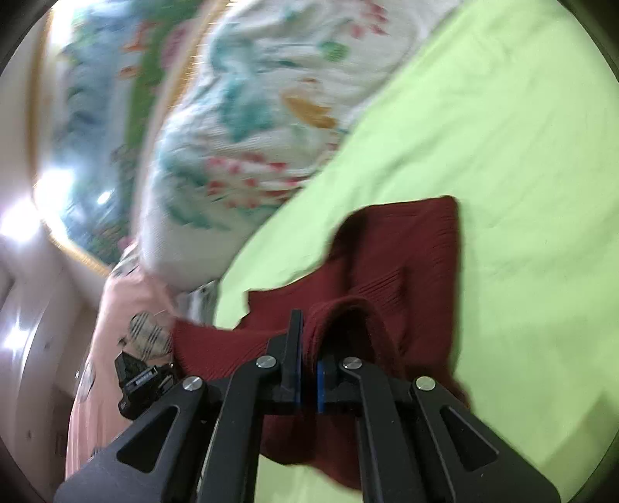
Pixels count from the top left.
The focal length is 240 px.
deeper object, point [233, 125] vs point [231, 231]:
point [231, 231]
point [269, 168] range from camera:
50.7 cm
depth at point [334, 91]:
38.4 cm
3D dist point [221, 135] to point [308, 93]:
21.3 cm
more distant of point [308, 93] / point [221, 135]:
point [221, 135]
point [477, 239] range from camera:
15.2 cm
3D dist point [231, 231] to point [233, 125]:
29.3 cm
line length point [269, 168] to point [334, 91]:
22.2 cm
